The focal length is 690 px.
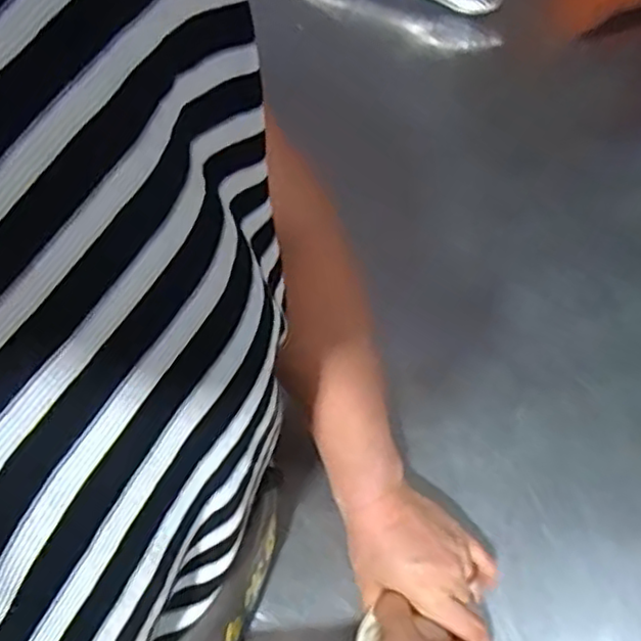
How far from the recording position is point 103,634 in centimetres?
22.2

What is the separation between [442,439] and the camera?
0.592 m

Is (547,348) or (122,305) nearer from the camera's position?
(122,305)

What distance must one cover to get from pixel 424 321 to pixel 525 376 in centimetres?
10.1

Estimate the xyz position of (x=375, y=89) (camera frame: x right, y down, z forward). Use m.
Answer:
(0.058, -0.246, 0.761)

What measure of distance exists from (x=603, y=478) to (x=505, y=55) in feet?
1.709

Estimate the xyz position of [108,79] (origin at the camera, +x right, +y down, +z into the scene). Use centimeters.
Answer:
(-6.4, -7.2, 21.1)

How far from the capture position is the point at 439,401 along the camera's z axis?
604mm

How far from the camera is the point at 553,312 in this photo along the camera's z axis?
0.639 metres

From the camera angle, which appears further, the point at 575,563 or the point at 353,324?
the point at 575,563

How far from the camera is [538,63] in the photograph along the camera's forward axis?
86.1 centimetres

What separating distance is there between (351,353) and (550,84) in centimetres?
56.9

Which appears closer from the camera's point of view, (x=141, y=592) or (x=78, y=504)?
(x=78, y=504)

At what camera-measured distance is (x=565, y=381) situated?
0.620 meters

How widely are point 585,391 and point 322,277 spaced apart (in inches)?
12.36

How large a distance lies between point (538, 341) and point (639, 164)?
33.3 cm

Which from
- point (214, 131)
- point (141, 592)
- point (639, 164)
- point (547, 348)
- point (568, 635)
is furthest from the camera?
point (639, 164)

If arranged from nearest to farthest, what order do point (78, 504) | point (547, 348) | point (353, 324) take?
1. point (78, 504)
2. point (353, 324)
3. point (547, 348)

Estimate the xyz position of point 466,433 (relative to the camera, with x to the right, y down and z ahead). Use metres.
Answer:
(0.125, 0.098, 0.597)

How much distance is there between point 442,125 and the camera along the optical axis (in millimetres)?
751

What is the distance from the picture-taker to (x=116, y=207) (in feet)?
0.711

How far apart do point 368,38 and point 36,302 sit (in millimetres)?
659

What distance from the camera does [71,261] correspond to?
204mm
